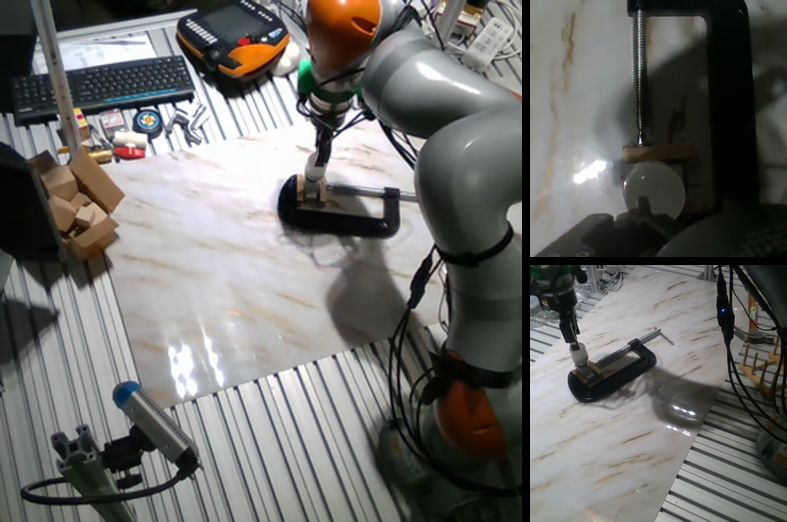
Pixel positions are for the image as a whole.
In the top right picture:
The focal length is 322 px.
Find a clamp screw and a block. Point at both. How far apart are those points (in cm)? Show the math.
Clamp screw: pixel (641, 71), depth: about 35.4 cm
Block: pixel (658, 153), depth: about 32.9 cm
Offset across the image: about 8.9 cm
Depth offset = 35.4 - 32.9 = 2.5 cm
Total distance = sqrt(offset across the image^2 + depth offset^2) = sqrt(8.9^2 + 2.5^2) = 9.2 cm
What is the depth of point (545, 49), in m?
0.35
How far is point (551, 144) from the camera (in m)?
0.35
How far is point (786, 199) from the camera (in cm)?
35.4
